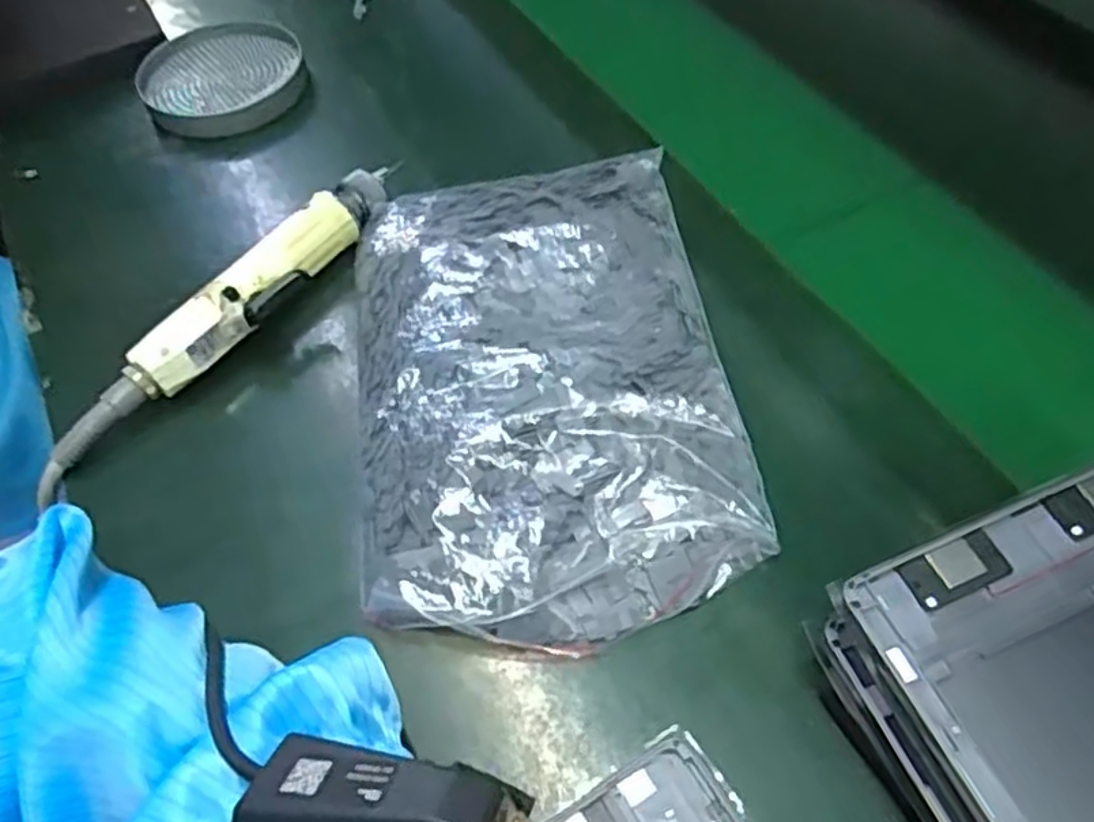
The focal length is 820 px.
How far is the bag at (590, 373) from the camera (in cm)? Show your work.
Opposite edges: (571, 166), (571, 658)
Real size ≈ 25.0 cm
Apparent size = 658 - 166 = 492 px
Depth = focal length * real size / apparent size = 820 * 25.0 / 492 = 41.7 cm
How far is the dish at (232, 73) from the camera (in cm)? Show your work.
Opposite edges: (140, 99), (303, 55)
Real size ≈ 12.1 cm
Apparent size = sqrt((303 - 140)^2 + (99 - 55)^2) = 169 px
Depth = focal length * real size / apparent size = 820 * 12.1 / 169 = 58.7 cm
